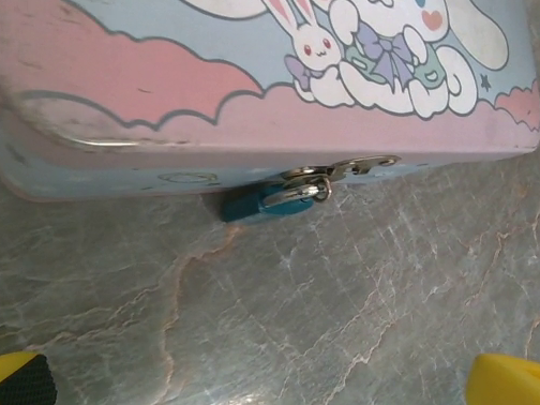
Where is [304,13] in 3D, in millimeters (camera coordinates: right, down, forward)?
(8, -42, 95)

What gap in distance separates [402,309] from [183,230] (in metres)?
0.121

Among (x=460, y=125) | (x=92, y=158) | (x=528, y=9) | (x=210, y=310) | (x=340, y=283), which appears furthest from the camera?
(x=528, y=9)

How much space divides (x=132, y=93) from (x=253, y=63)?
0.088ft

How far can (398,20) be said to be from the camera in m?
0.115

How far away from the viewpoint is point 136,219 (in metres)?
0.142

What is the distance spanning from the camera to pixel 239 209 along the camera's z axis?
0.154m

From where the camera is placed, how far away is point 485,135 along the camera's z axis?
0.436 feet

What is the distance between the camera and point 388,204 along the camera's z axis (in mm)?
216

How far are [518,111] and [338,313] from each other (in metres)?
0.104

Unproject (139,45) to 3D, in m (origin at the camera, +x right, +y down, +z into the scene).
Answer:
(-0.022, -0.027, 0.072)

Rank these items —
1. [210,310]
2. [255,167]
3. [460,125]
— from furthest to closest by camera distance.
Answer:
1. [210,310]
2. [460,125]
3. [255,167]

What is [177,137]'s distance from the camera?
0.240 feet

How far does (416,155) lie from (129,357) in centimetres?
10.7

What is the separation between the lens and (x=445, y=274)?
23.4cm

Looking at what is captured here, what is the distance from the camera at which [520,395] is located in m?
0.078

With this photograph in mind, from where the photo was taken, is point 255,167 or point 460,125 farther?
point 460,125

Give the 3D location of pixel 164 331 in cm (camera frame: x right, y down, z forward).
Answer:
(-3.6, 4.4, 14.1)

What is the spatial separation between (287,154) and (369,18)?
45 mm

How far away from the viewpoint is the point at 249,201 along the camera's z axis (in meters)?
0.148

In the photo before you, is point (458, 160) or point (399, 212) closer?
point (458, 160)

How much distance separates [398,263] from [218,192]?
104 mm

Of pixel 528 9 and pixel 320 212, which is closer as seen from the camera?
pixel 320 212
